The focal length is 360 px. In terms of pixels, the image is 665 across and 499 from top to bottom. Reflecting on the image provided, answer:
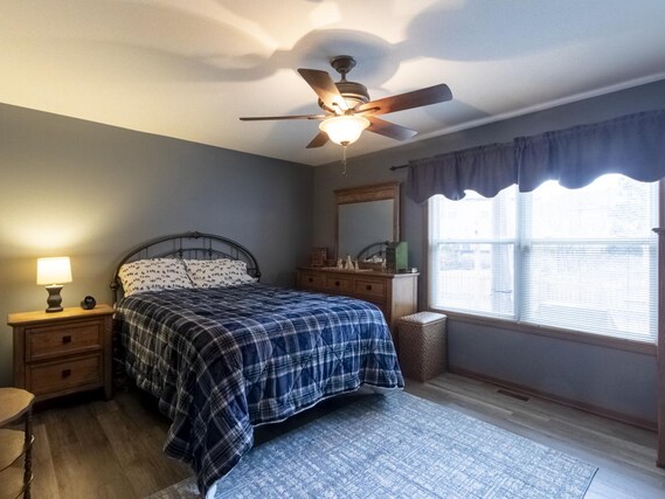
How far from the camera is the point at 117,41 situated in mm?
2046

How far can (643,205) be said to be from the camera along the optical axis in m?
2.63

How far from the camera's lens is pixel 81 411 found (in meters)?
2.70

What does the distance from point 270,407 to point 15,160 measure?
298 centimetres

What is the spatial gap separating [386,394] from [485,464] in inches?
41.0

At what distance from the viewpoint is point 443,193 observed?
3.65 m

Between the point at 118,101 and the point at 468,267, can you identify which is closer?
the point at 118,101

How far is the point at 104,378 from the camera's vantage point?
2.88 m

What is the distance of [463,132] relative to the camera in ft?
11.8

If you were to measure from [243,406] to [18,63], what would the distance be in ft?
8.57

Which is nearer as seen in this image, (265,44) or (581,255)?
(265,44)

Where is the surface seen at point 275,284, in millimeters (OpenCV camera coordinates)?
(-776, 474, 4803)

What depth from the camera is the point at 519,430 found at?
2513mm

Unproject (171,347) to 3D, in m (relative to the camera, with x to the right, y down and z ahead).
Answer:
(-1.02, 0.62, 2.24)

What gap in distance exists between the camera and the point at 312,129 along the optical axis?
3.61m

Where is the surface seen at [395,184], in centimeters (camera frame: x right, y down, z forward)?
(73, -76, 416)

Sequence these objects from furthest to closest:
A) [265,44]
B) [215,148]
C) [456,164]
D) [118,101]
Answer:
[215,148] > [456,164] > [118,101] > [265,44]

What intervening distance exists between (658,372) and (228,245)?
3961mm

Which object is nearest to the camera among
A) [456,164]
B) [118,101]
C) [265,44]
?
[265,44]

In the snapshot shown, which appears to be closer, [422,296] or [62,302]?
[62,302]

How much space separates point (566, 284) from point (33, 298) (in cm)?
452

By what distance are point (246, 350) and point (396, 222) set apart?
8.57 ft

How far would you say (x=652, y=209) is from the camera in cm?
258
